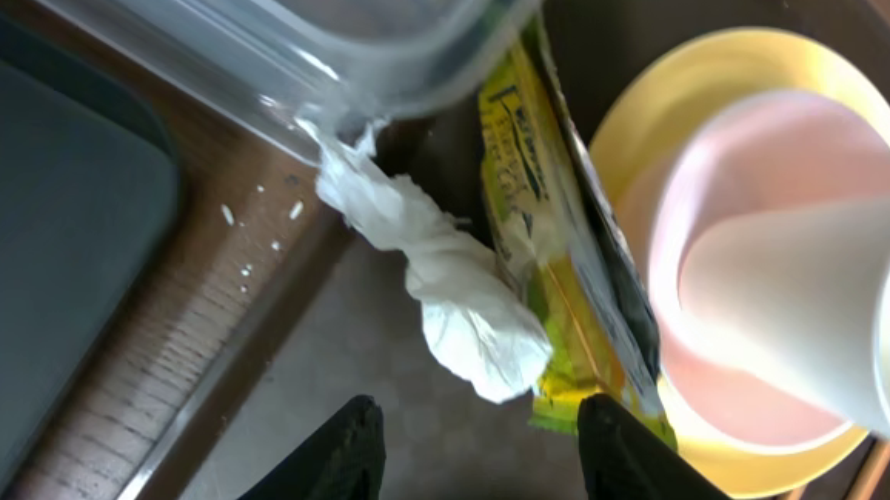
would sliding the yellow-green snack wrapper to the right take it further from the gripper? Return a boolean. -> true
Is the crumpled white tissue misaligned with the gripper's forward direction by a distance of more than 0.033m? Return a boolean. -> false
